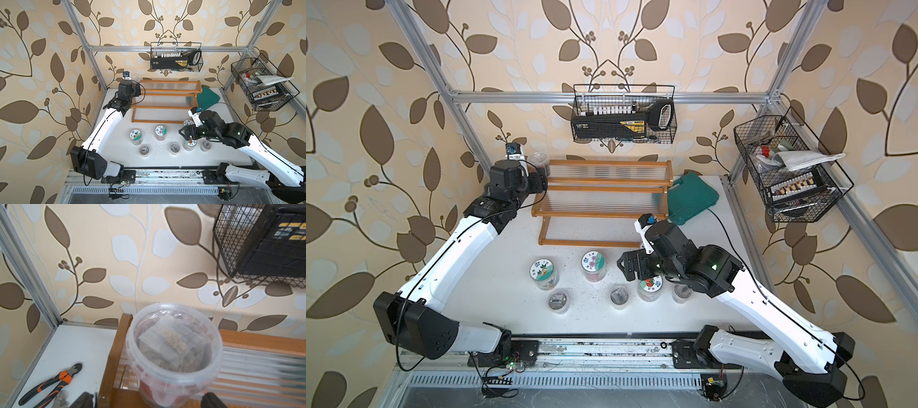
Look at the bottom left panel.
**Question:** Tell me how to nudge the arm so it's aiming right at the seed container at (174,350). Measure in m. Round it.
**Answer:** right by 0.02, up by 0.02

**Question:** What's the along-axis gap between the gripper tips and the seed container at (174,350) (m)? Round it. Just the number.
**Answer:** 0.02

